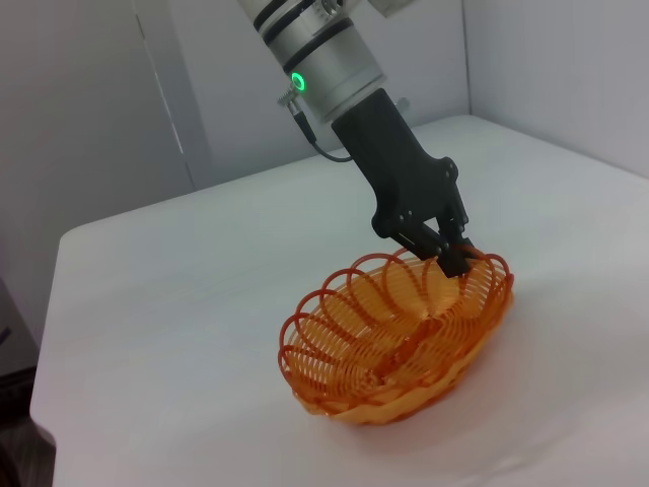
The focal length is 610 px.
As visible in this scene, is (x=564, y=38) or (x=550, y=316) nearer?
(x=550, y=316)

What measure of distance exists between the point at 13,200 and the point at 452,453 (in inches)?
33.97

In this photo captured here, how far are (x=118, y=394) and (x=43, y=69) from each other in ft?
2.061

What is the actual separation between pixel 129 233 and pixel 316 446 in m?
0.462

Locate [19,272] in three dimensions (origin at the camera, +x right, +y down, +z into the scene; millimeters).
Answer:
(-516, 45, 1028)

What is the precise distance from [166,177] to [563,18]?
635 millimetres

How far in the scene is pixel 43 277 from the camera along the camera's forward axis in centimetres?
103.7

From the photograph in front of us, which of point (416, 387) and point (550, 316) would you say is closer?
point (416, 387)

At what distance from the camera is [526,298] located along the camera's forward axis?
469mm

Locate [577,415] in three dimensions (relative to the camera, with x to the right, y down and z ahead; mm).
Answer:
(142, 98, 358)

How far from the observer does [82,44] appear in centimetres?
89.6

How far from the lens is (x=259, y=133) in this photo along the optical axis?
0.864 meters

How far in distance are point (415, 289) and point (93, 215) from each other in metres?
0.706

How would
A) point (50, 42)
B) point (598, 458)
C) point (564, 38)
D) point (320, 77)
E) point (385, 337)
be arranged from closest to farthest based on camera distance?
1. point (598, 458)
2. point (320, 77)
3. point (385, 337)
4. point (564, 38)
5. point (50, 42)

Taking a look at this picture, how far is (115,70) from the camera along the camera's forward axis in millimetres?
920

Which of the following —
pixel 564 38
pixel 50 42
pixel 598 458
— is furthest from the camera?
pixel 50 42

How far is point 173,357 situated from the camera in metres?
0.491

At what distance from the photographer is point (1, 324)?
1379 mm

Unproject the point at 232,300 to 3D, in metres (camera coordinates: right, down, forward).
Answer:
(-0.089, 0.050, 0.554)

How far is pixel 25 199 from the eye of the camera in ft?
3.204

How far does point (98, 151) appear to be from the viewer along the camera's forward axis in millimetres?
967

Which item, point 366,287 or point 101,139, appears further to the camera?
point 101,139

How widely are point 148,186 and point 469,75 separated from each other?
0.531 m
